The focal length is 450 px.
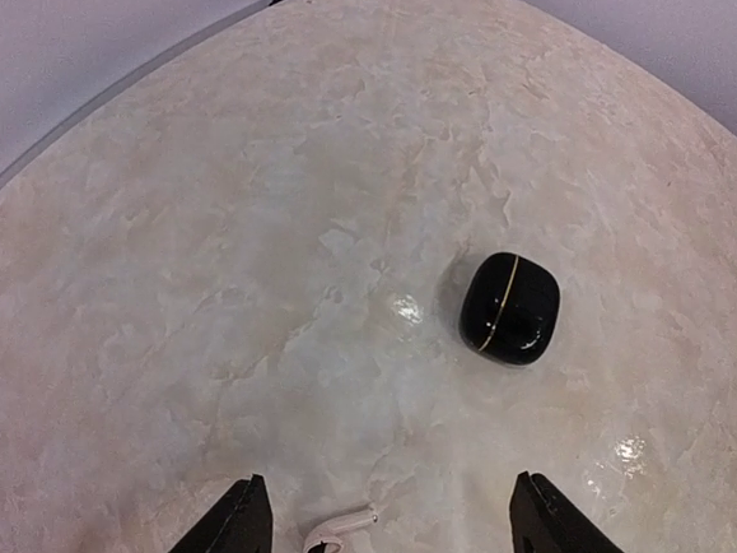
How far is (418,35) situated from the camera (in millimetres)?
345

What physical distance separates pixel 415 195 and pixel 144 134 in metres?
0.175

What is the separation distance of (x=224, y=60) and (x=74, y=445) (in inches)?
10.74

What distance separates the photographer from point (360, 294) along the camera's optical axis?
21.5cm

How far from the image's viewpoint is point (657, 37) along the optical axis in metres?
0.406

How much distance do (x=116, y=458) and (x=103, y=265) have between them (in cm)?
9.7

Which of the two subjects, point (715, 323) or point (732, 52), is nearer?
point (715, 323)

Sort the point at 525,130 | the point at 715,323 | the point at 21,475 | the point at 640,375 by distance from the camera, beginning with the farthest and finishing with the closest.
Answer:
the point at 525,130 → the point at 715,323 → the point at 640,375 → the point at 21,475

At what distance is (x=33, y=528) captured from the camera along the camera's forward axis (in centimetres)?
13.7

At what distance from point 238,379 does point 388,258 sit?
0.094 meters

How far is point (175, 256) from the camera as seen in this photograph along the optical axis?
21.3cm

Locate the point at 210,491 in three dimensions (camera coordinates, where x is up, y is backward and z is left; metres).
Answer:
(-0.087, -0.162, 0.065)

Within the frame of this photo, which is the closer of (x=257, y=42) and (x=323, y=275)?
(x=323, y=275)

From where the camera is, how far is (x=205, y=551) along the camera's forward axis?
0.064m

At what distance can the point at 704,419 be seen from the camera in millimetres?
199

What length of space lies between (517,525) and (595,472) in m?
0.123

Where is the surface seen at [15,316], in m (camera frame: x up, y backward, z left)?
(-0.021, -0.184, 0.184)

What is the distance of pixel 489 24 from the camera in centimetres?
37.6

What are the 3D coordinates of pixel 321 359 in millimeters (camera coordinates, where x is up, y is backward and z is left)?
(-37, -196, 21)

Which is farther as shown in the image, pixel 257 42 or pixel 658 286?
pixel 257 42

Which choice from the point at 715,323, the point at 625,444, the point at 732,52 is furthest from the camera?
the point at 732,52

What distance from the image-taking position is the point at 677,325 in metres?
0.229

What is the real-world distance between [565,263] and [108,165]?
277 mm
